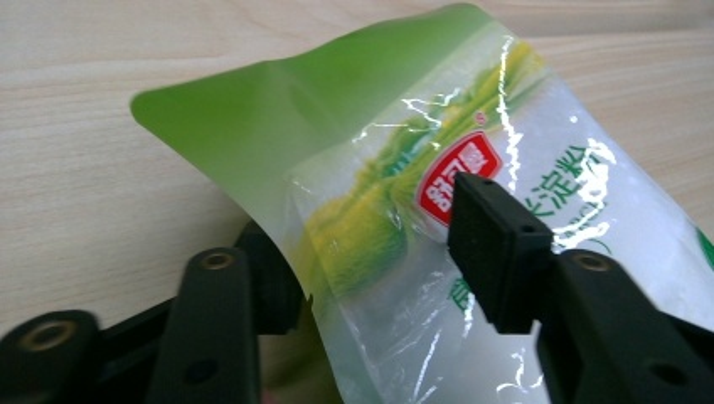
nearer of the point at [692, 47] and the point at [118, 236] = The point at [118, 236]
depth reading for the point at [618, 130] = 0.189 m
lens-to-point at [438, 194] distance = 0.099 m
